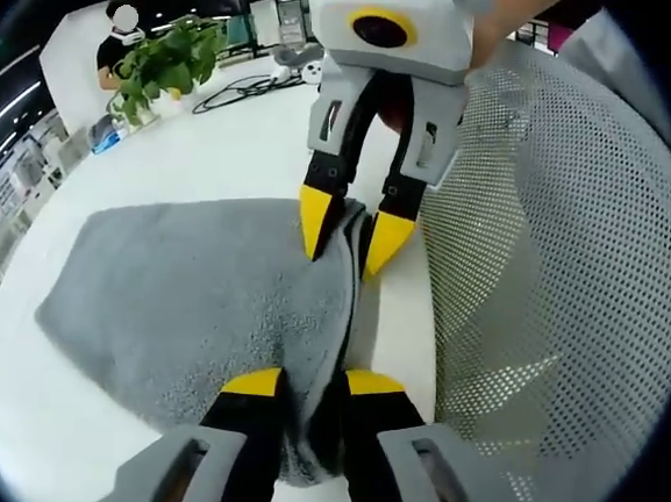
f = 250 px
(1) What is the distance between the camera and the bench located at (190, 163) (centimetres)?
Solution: ~29.1 centimetres
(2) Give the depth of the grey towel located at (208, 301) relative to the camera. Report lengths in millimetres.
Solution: ~133 millimetres
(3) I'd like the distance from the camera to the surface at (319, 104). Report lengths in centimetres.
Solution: ~13.2 centimetres
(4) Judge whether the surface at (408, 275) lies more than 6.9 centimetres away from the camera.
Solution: Yes
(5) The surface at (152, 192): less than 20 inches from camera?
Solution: Yes
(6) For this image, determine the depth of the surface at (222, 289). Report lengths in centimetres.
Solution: ~13.9 centimetres
